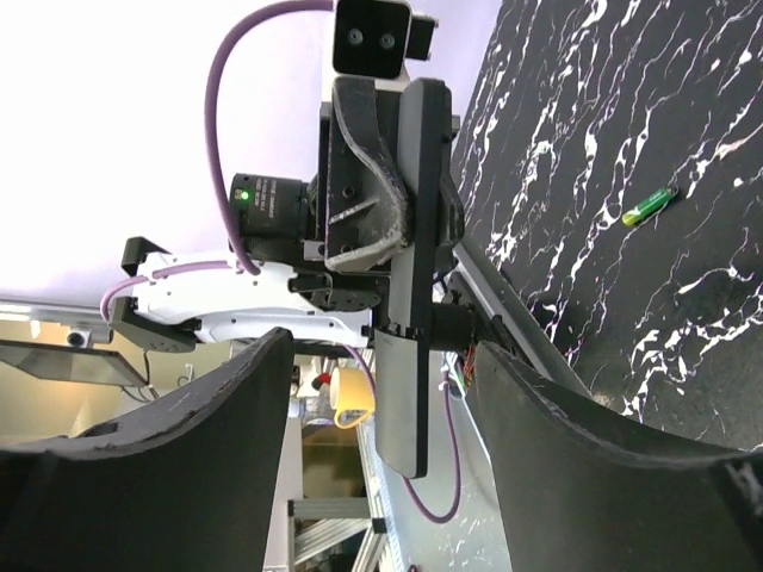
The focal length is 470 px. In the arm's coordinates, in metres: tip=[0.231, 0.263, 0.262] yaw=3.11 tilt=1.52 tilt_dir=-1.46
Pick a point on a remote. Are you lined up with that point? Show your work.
Remote: pixel (405, 358)
Going straight down, the gripper lands: right of the image
Offset right in the image ≈ -0.026 m
Offset up in the image ≈ 0.011 m
Image right, in the arm's axes = (cos(yaw), sin(yaw)) = (cos(3.11), sin(3.11)) = (-1.000, 0.032)
Image up, in the arm's axes = (-sin(yaw), cos(yaw)) = (-0.032, -1.000)
Move = offset right · image right + offset up · image up = -0.026 · (-1.000, 0.032) + 0.011 · (-0.032, -1.000) = (0.026, -0.012) m
Target = tip + move = (0.231, 0.263) + (0.026, -0.012) = (0.257, 0.251) m
Distance to move = √(0.026² + (-0.012)²) = 0.029 m
Lined up (within 0.02 m)? 0.029 ≥ 0.02, so no
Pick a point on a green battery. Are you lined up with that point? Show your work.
Green battery: pixel (650, 206)
Going straight down, the gripper lands: right of the image
Offset right in the image ≈ -0.059 m
Offset up in the image ≈ 0.173 m
Image right, in the arm's axes = (cos(yaw), sin(yaw)) = (cos(3.11), sin(3.11)) = (-1.000, 0.032)
Image up, in the arm's axes = (-sin(yaw), cos(yaw)) = (-0.032, -1.000)
Move = offset right · image right + offset up · image up = -0.059 · (-1.000, 0.032) + 0.173 · (-0.032, -1.000) = (0.053, -0.175) m
Target = tip + move = (0.231, 0.263) + (0.053, -0.175) = (0.284, 0.088) m
Distance to move = √(0.053² + (-0.175)²) = 0.183 m
Lined up (within 0.02 m)? 0.183 ≥ 0.02, so no
